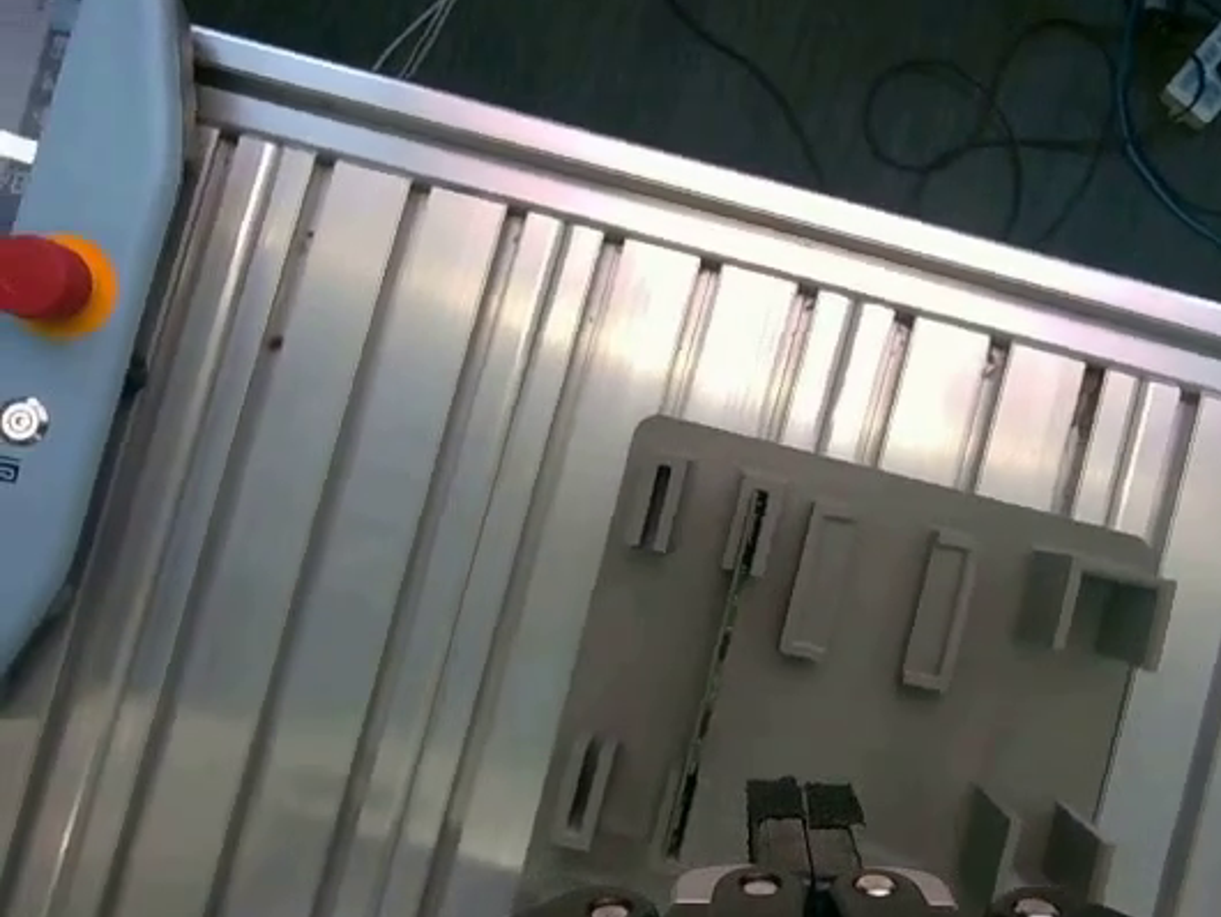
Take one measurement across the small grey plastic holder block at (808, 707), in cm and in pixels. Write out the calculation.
Physical size: about 20.8 cm
Edges: (579, 653), (1104, 777)
Apparent size = sqrt((1104 - 579)^2 + (777 - 653)^2) = 539 px
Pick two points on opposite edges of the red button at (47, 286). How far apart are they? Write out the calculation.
Physical size: about 2.7 cm
Edges: (47, 240), (47, 321)
Apparent size = 321 - 240 = 81 px
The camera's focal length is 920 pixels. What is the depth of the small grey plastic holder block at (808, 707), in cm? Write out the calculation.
Distance from the camera = focal length * physical size / apparent size = 920 * 20.8 / 539 = 35.5 cm
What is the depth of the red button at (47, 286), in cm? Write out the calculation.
Distance from the camera = focal length * physical size / apparent size = 920 * 2.7 / 81 = 30.7 cm
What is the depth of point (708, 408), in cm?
36.0
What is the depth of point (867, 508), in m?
0.35
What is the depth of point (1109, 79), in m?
1.21
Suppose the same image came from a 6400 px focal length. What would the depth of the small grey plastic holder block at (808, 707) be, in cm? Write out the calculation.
Distance from the camera = focal length * physical size / apparent size = 6400 * 20.8 / 539 = 247.0 cm
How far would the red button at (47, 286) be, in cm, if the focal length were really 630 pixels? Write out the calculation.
Distance from the camera = focal length * physical size / apparent size = 630 * 2.7 / 81 = 21.0 cm
